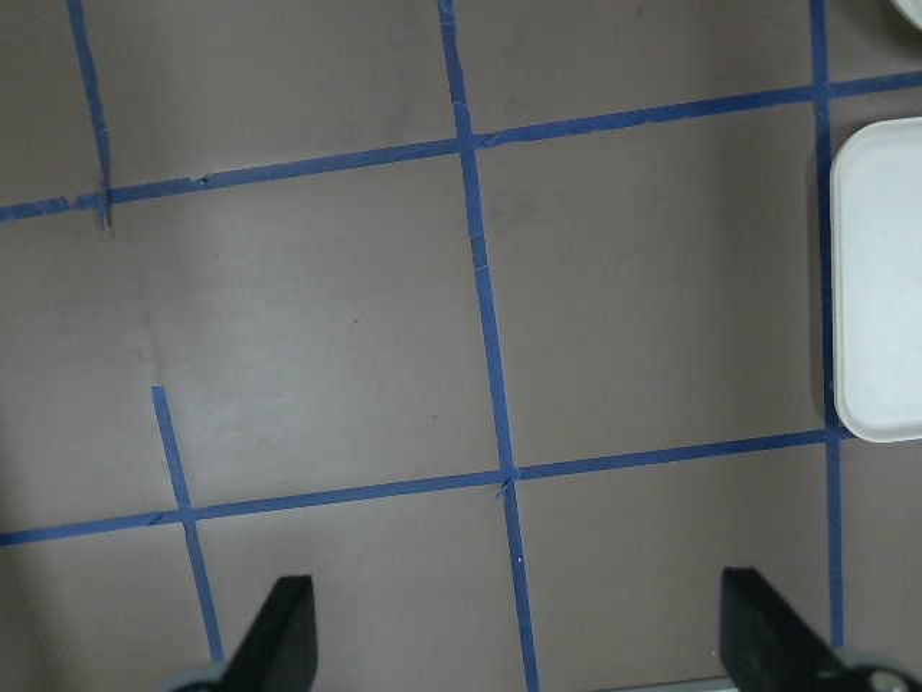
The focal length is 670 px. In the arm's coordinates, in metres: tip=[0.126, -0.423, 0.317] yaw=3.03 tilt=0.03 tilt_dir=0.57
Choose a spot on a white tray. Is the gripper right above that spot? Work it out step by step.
White tray: pixel (879, 165)
Going straight down, the gripper lands at: (491, 367)
Error right in the image ≈ 0.265 m
Error up in the image ≈ 0.135 m
Image right, in the arm's axes = (cos(yaw), sin(yaw)) = (cos(3.03), sin(3.03)) = (-0.994, 0.111)
Image up, in the arm's axes = (-sin(yaw), cos(yaw)) = (-0.111, -0.994)
Move = error right · image right + error up · image up = 0.265 · (-0.994, 0.111) + 0.135 · (-0.111, -0.994) = (-0.278, -0.105) m
Target = tip + move = (0.126, -0.423) + (-0.278, -0.105) = (-0.152, -0.528) m
Length of the move = √((-0.278)² + (-0.105)²) = 0.297 m
Lined up (within 0.02 m)? 0.297 ≥ 0.02, so no
